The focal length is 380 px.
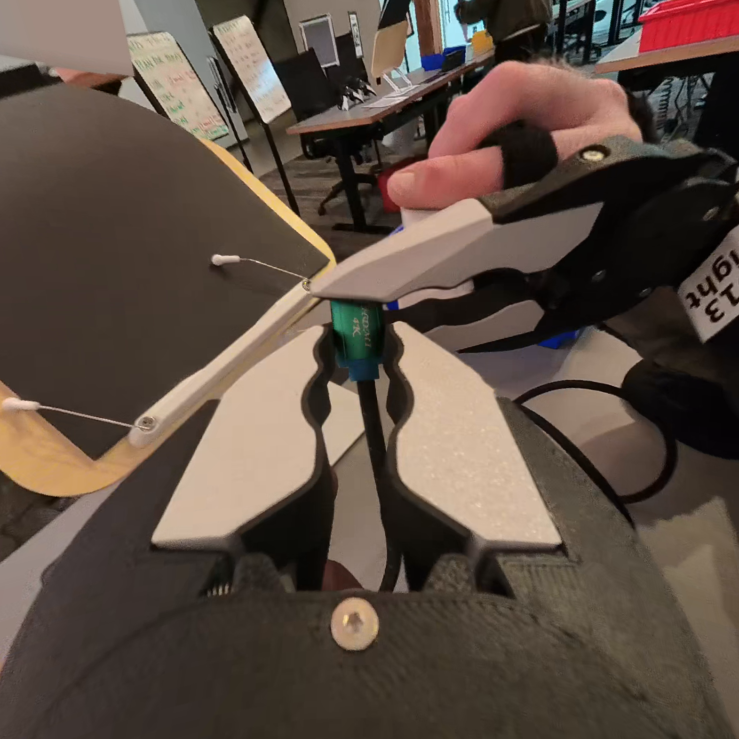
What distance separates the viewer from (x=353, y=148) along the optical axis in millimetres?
2486

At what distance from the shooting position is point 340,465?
427 millimetres

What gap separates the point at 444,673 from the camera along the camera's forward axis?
0.046 metres

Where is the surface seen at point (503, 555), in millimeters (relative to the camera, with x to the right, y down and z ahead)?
(21, 30, 62)

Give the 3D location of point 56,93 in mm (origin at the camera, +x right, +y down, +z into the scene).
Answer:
(-369, -325, 426)

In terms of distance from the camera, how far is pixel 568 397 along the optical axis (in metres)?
0.419

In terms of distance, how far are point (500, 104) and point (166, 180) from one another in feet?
1.162

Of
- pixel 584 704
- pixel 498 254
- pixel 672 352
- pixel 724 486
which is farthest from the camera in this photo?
pixel 724 486

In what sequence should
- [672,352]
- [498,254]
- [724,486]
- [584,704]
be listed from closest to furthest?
[584,704]
[498,254]
[672,352]
[724,486]

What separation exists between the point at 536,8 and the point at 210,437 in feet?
11.079

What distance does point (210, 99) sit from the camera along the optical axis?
4.268 ft

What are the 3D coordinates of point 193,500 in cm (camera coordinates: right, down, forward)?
(-3.2, 2.4, 6.8)

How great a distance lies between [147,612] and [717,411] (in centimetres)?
45.0

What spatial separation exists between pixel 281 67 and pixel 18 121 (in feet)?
9.847

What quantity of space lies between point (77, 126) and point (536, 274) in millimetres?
489

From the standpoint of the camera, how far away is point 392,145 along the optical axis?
3426 millimetres

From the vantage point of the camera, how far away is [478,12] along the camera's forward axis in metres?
2.412

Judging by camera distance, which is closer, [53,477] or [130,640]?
[130,640]

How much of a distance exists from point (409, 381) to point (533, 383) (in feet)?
1.268

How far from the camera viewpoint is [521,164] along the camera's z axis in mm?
140

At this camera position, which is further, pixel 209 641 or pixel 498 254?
pixel 498 254

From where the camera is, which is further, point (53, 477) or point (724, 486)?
point (724, 486)

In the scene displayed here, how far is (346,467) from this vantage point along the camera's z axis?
423mm
